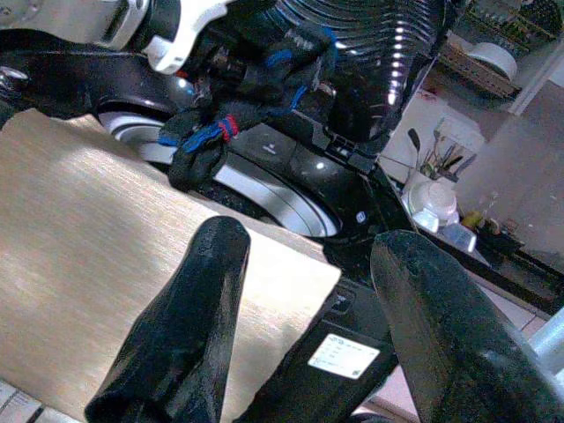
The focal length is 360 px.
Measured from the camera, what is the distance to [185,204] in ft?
0.971

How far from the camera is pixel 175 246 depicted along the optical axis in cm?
30.7

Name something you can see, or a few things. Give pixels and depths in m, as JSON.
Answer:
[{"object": "sock", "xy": [231, 99], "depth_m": 0.291}]

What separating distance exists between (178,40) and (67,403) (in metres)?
0.372

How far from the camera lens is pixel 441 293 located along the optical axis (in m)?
0.068

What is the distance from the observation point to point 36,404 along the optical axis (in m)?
0.369

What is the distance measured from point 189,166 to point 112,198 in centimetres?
7.0

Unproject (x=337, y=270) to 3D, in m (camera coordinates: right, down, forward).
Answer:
(0.051, 0.057, 0.323)

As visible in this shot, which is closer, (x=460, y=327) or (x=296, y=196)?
(x=460, y=327)

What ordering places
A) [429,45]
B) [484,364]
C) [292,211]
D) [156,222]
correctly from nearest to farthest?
[484,364] < [156,222] < [429,45] < [292,211]

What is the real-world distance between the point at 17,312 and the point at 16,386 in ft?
0.293

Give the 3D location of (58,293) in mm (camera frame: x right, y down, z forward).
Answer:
(-205, 78, 327)

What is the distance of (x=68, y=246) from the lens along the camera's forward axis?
1.021ft

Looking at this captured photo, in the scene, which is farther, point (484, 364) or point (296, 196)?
point (296, 196)

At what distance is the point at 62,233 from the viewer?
30.8 centimetres

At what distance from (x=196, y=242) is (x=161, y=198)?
224 millimetres

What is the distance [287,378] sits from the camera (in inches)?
13.96

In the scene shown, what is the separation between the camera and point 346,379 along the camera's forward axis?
1.183 feet
